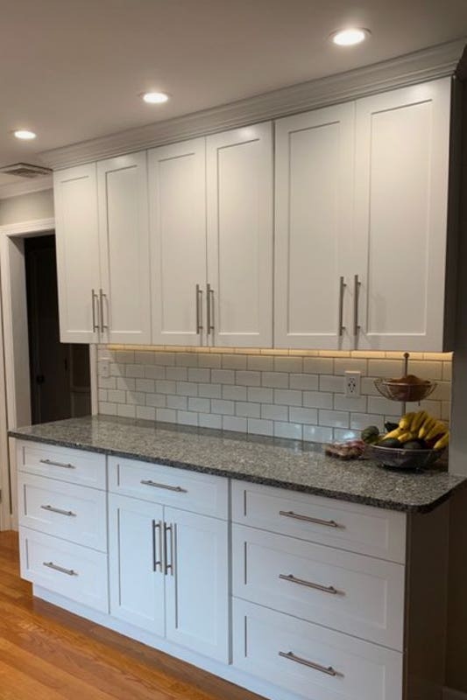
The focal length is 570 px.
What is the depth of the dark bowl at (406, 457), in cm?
214.8
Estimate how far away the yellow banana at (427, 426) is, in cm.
219.5
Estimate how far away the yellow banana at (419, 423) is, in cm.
222.7
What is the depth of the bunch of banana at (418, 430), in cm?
219.9
